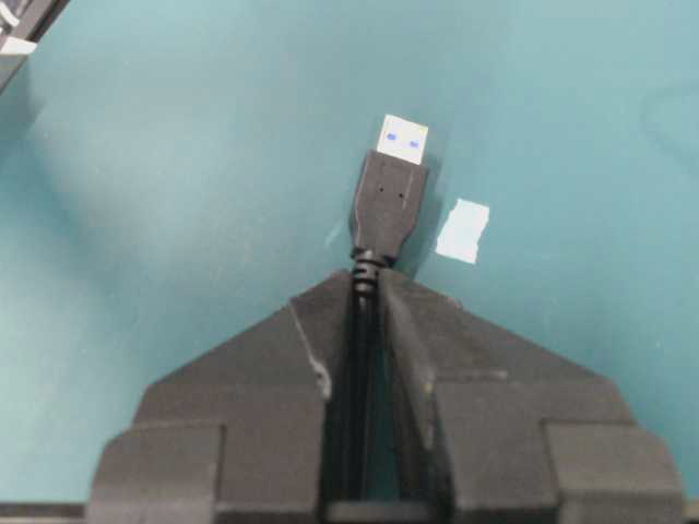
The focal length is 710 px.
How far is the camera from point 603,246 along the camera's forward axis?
14.6 centimetres

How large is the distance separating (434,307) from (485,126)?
0.180 ft

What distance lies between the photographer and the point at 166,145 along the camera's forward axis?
0.148 m

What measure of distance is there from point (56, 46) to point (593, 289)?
12.5 centimetres

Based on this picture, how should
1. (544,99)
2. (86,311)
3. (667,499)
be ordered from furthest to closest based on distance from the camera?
(544,99), (86,311), (667,499)

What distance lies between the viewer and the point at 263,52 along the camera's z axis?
15.7cm

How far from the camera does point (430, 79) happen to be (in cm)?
15.7

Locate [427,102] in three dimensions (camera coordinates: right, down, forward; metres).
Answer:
(0.018, -0.037, 0.155)

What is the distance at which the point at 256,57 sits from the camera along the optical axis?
15.6 cm

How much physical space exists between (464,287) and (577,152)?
0.041m

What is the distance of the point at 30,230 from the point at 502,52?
0.108 metres

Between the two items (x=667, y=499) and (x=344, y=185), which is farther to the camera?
(x=344, y=185)

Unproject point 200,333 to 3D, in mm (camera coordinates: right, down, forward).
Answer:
(-28, 12, 136)

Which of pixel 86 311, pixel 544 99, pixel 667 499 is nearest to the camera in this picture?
pixel 667 499

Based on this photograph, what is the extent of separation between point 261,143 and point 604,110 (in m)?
0.076

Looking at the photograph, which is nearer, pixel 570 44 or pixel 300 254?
pixel 300 254

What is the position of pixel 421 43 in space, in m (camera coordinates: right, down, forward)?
(0.017, -0.052, 0.160)

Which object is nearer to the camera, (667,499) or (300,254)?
(667,499)

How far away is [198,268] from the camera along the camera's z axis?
14.0 centimetres

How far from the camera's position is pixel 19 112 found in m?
0.149

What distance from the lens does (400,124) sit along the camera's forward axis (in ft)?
0.541

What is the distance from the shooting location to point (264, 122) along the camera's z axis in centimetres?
15.1

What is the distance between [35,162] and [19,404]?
5.0cm
